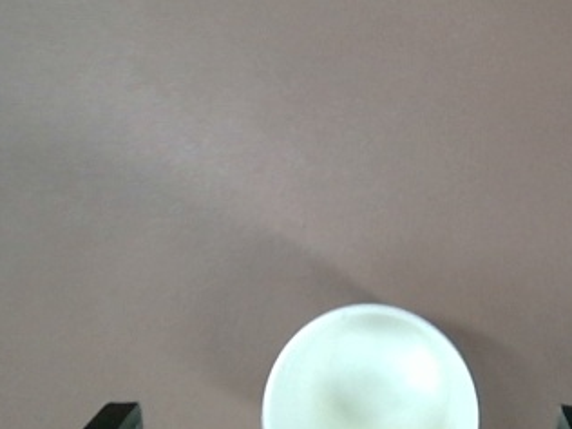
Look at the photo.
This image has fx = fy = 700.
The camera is 33.7 centimeters above the work surface.
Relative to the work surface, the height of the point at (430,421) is 7.2 centimeters.
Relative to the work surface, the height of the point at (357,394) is 6.5 centimeters.
